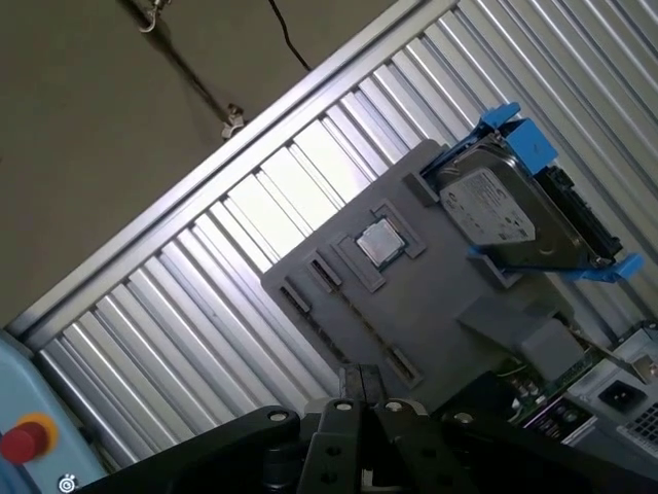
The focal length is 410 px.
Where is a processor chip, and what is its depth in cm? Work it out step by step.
Pixel: (380, 241)
Edge pixels: (369, 228), (393, 258)
Span in pixels = √((393 − 369)² + (258 − 228)²) = 38 px
Real span ≈ 3.5 cm
Distance = focal length × real span ÷ span in pixels = 410 × 3.5 ÷ 38 = 37.8 cm
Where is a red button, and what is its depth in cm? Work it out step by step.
Pixel: (24, 443)
Edge pixels: (14, 427), (33, 458)
Span in pixels = √((33 − 14)² + (458 − 427)²) = 36 px
Real span ≈ 2.8 cm
Distance = focal length × real span ÷ span in pixels = 410 × 2.8 ÷ 36 = 31.9 cm
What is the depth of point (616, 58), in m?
0.375
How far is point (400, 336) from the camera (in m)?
0.369
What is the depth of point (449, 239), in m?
0.369
